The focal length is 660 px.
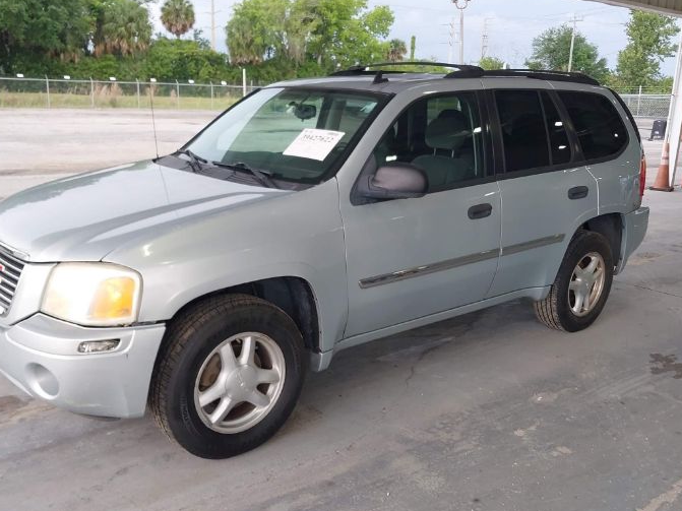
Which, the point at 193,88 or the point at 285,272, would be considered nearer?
the point at 285,272

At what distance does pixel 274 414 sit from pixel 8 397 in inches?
64.3

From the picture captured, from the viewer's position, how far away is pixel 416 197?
11.7 feet

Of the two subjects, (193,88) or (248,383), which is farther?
(193,88)

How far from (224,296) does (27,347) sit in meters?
0.85

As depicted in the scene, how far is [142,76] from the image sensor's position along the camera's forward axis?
48350 mm

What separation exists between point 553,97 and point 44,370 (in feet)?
12.1

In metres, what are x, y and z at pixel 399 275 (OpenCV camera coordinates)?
(0.32, 0.11, 3.65)

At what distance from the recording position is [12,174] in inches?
467

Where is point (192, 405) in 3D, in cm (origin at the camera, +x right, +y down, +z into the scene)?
(-67, 68, 297)

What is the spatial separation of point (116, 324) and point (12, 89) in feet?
114

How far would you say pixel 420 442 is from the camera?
135 inches

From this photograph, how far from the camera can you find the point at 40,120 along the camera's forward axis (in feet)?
81.8

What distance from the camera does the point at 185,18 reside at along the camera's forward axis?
6356cm

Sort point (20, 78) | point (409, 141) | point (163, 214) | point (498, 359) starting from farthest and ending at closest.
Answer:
point (20, 78)
point (498, 359)
point (409, 141)
point (163, 214)

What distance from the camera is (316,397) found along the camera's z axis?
3888 mm

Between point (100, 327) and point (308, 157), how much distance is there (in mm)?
1438

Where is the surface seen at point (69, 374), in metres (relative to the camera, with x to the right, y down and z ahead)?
(-1.12, 0.49, 2.70)

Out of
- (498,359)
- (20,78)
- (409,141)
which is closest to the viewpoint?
(409,141)

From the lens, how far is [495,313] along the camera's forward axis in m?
5.47

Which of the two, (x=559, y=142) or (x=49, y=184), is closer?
(x=49, y=184)

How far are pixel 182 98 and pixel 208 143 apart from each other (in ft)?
107

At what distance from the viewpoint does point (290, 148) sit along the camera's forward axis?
12.2 feet
